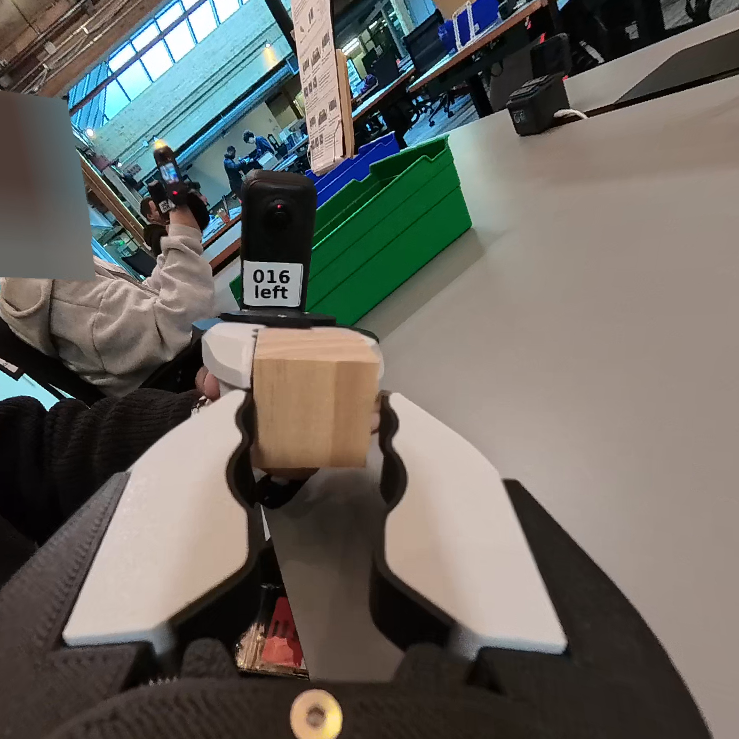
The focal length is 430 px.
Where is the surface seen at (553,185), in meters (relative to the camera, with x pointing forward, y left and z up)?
(0.526, -0.191, 0.190)

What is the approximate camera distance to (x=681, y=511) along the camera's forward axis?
18.6 centimetres

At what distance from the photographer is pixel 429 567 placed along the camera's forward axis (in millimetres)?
72

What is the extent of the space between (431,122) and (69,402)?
5898mm

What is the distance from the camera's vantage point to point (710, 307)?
268 mm

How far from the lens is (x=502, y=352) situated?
1.097 feet

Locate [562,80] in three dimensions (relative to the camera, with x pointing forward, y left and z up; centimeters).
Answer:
(66.8, -24.7, 37.4)

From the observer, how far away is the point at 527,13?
2.119 meters

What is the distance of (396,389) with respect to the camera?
371 millimetres

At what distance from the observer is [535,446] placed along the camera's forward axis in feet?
0.819

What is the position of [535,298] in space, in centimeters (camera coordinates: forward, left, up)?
(36.7, -12.5, 4.9)

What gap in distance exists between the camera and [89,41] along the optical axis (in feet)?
16.207

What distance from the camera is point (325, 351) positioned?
138mm
